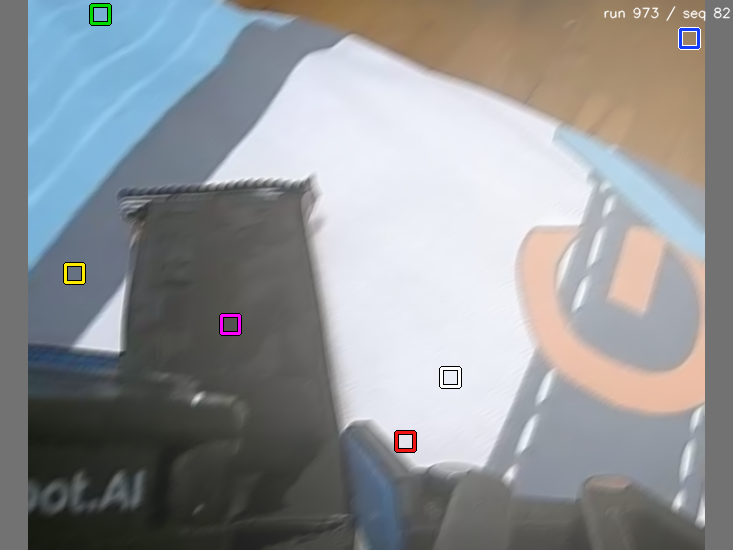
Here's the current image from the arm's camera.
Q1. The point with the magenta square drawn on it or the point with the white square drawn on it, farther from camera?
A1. the point with the white square drawn on it

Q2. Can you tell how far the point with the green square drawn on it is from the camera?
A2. 11.9 inches

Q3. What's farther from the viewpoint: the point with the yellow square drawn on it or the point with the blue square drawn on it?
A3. the point with the blue square drawn on it

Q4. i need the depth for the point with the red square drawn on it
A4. 7.5 inches

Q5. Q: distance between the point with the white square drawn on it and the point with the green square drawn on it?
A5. 9.1 inches

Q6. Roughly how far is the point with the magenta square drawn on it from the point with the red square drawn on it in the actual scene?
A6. 2.4 inches

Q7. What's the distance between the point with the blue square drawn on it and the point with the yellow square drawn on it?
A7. 42.2 inches

